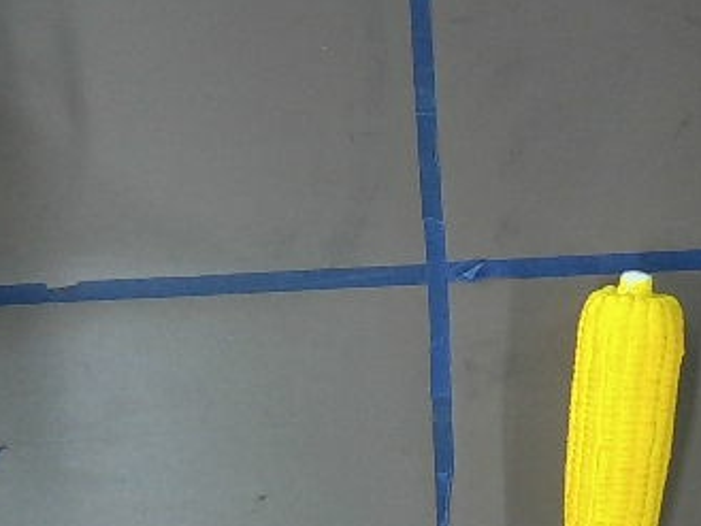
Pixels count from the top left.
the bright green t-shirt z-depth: Not in this picture.
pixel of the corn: <627, 467>
